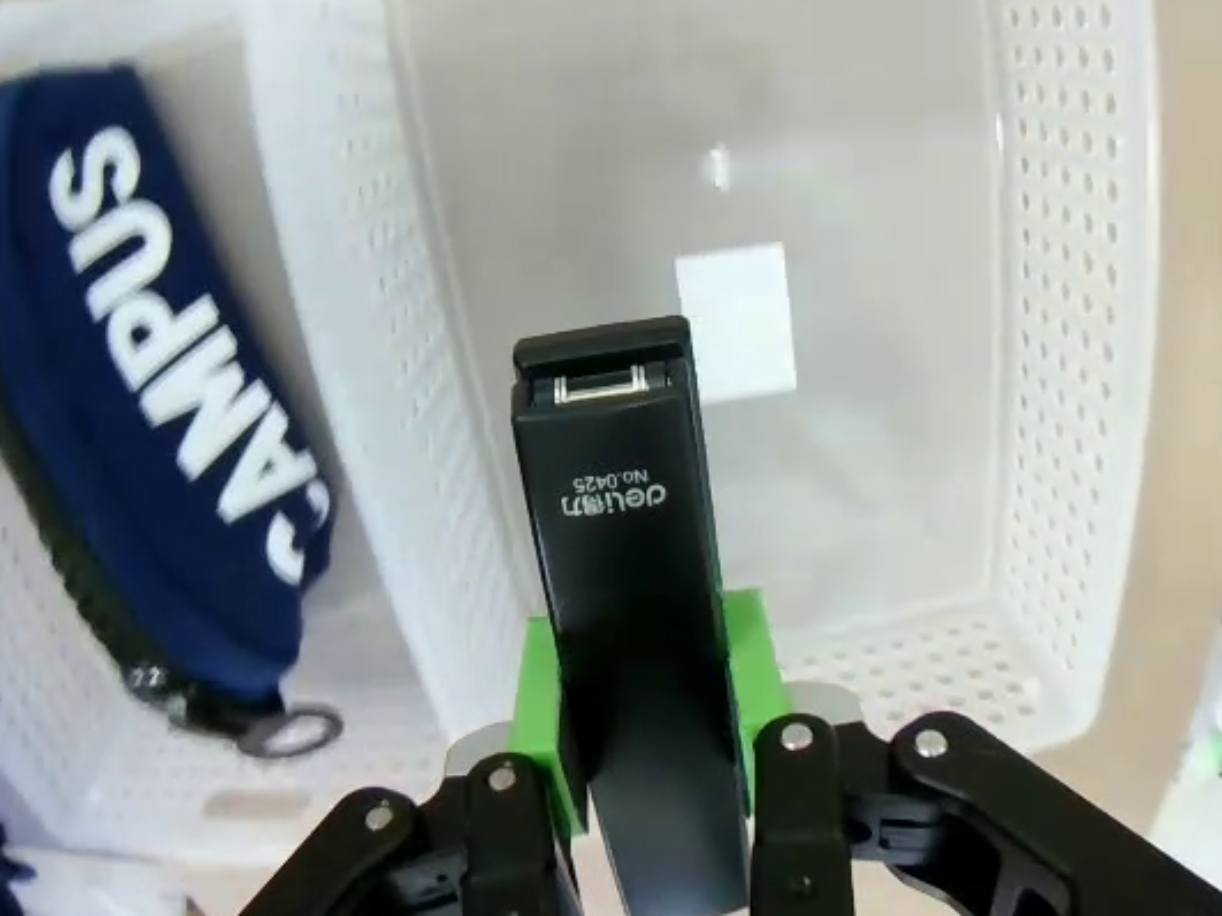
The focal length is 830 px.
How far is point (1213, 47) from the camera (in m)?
0.248
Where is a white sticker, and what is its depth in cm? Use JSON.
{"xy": [732, 291], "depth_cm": 26.9}
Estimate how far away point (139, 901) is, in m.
0.338
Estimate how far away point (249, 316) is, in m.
0.251
